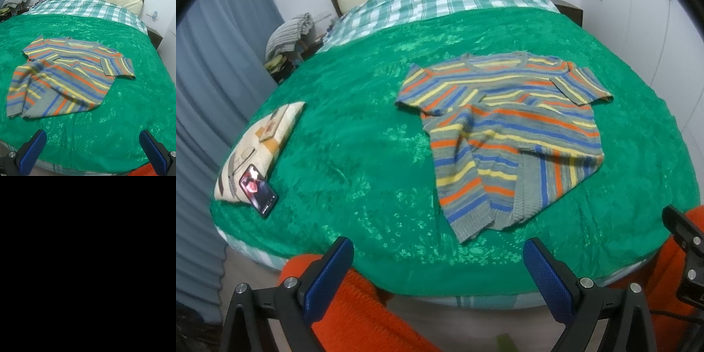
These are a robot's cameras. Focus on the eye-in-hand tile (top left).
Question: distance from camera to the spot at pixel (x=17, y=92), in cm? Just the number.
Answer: 28.8

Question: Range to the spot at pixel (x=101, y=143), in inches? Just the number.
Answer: 10.1

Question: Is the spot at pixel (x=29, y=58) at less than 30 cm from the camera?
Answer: no

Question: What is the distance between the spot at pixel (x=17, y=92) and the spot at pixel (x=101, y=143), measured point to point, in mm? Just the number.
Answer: 291

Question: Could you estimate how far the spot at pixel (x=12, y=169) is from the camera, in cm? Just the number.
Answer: 4.3

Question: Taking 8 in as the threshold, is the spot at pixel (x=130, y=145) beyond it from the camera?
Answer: yes

